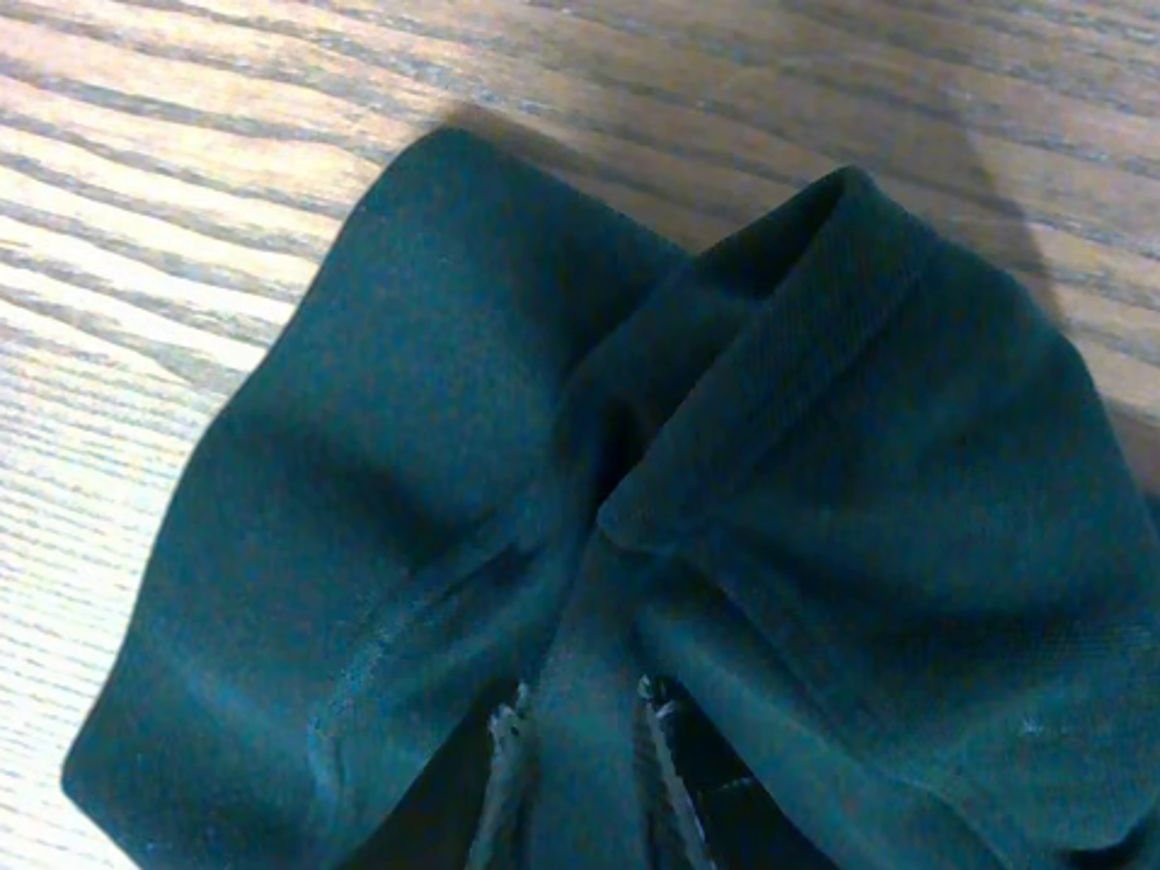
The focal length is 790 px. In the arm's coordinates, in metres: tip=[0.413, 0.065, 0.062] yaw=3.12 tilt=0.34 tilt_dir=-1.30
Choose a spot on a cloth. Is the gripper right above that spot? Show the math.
Cloth: at (596, 459)
Where the gripper would land: (606, 585)
Offset right in the picture ≈ -0.002 m
Offset up in the picture ≈ 0.022 m
Picture right, in the arm's axes = (cos(yaw), sin(yaw)) = (cos(3.12), sin(3.12)) = (-1.000, 0.022)
Picture up, in the arm's axes = (-sin(yaw), cos(yaw)) = (-0.022, -1.000)
Move = offset right × picture right + offset up × picture up = -0.002 × (-1.000, 0.022) + 0.022 × (-0.022, -1.000) = (0.002, -0.022) m
New position = tip + move = (0.413, 0.065) + (0.002, -0.022) = (0.415, 0.043) m
Length of the move = √(0.002² + (-0.022)²) = 0.022 m
Lined up (within 0.02 m)? 0.022 ≥ 0.02, so no
